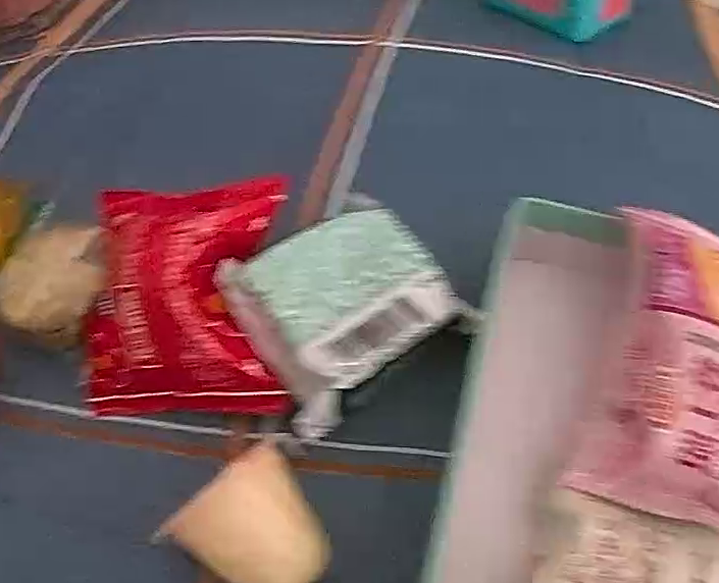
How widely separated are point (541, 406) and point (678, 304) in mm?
57

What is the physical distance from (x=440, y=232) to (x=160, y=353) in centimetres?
11.7

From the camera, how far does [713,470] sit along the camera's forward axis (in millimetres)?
156

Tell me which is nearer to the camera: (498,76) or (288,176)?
(288,176)

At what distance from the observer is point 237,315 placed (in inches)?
7.69

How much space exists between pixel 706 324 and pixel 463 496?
93 mm

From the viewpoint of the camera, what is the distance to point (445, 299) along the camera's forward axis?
0.198m

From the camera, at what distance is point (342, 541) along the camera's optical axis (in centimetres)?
17.7

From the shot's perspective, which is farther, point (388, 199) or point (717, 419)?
point (388, 199)

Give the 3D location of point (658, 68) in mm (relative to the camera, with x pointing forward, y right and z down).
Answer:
(327, 169, -142)

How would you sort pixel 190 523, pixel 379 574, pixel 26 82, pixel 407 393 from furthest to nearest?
pixel 26 82 > pixel 407 393 > pixel 379 574 > pixel 190 523

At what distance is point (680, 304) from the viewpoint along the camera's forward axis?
0.572ft

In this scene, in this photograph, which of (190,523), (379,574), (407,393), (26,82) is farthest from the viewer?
(26,82)

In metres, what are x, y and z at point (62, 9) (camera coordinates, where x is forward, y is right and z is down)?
(0.404, -0.222, -0.226)

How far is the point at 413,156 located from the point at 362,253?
0.282ft

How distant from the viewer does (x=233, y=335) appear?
7.49 inches

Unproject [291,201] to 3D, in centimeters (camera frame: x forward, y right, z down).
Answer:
(25.9, -2.8, -3.8)

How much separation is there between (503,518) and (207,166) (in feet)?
0.638

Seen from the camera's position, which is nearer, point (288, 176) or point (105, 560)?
point (105, 560)

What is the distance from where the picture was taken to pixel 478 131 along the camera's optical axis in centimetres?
28.2

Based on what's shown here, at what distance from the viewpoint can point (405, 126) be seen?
28.4 centimetres

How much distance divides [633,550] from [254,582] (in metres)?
0.107

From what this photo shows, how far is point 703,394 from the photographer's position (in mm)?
162
